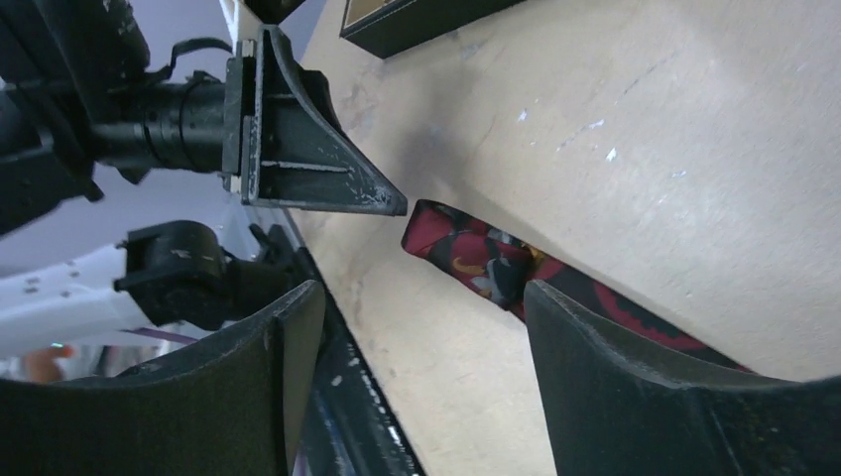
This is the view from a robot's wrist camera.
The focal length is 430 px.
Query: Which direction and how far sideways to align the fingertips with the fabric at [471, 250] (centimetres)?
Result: right: 2.6
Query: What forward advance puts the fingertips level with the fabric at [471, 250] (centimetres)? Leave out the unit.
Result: 7.1
